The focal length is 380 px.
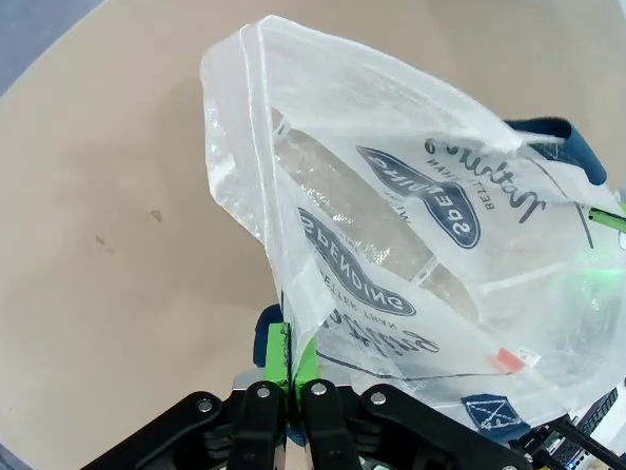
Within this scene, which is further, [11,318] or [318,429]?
[11,318]

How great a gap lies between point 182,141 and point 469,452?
31.4 centimetres

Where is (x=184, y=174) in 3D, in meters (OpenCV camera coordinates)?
(-0.113, -0.054, 0.322)

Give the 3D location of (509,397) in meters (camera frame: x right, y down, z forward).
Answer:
(0.118, 0.097, 0.194)

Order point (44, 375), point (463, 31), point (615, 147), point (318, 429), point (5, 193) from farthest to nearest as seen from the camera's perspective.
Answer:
1. point (615, 147)
2. point (463, 31)
3. point (44, 375)
4. point (5, 193)
5. point (318, 429)

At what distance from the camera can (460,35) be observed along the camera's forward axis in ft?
1.20

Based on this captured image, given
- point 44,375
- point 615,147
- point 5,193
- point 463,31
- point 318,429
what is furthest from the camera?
point 615,147

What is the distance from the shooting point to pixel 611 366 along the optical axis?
205 mm

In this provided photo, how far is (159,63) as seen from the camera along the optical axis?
0.29m

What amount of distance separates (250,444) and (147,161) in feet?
0.95

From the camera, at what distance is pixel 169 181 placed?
1.050 ft

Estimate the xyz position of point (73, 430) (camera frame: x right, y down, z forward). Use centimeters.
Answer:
(-27.5, 22.3, 33.7)

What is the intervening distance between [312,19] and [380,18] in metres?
0.07

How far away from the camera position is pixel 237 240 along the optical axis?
35.0cm

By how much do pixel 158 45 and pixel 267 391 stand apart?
0.31 meters

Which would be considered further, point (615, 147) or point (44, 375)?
point (615, 147)

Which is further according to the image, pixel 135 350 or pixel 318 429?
pixel 135 350

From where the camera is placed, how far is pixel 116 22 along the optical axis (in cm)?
27.2

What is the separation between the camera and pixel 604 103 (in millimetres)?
467

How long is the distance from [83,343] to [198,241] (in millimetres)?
161

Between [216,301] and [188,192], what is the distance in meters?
0.11

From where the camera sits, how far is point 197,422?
3.47 inches

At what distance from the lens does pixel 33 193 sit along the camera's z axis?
0.28m
